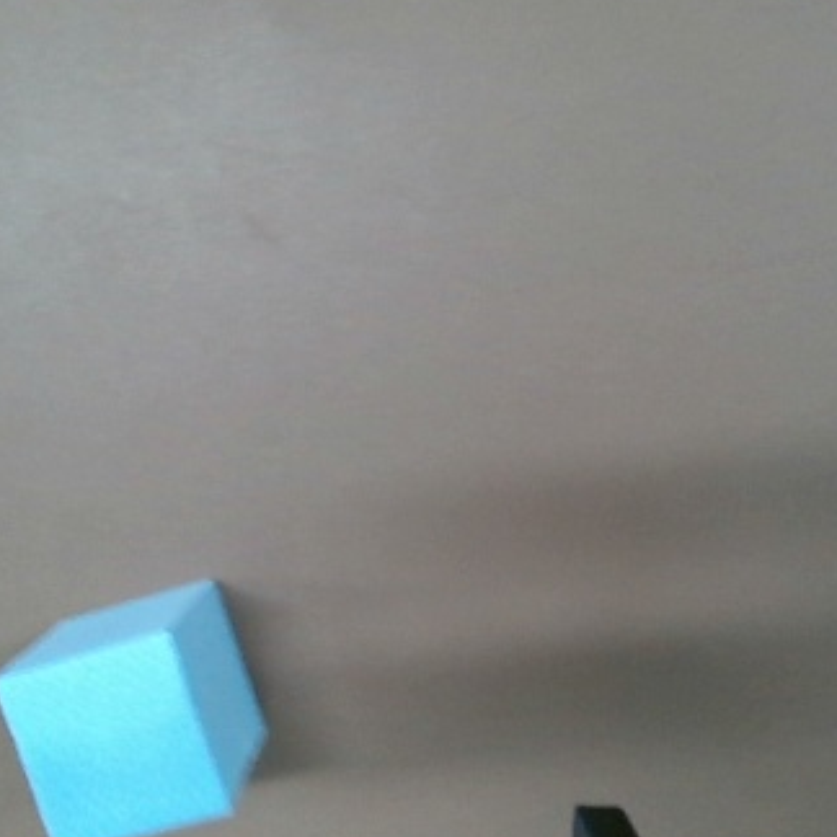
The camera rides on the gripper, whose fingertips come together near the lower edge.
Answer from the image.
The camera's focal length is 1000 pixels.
To line the gripper up with the blue block, it needs to move 2.1 inches to the left.
The approach depth from the fingertips to the blue block is about 5.0 inches.
